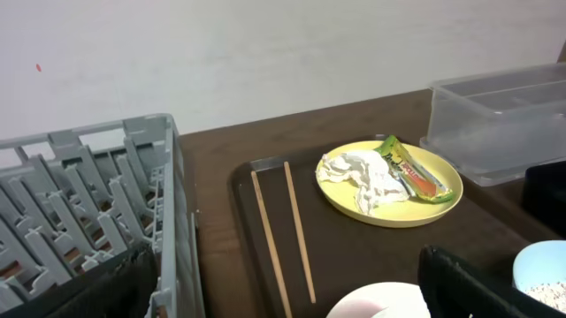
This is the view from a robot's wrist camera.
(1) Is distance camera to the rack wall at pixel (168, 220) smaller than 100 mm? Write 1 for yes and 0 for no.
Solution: 0
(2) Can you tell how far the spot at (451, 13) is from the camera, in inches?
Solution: Around 25.4 in.
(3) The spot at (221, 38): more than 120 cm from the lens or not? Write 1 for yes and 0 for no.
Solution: 0
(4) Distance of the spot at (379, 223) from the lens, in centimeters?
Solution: Around 32.4 cm.
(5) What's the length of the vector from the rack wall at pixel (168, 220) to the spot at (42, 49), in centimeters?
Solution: Around 44.5 cm.
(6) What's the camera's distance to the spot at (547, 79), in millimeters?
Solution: Around 492 mm.
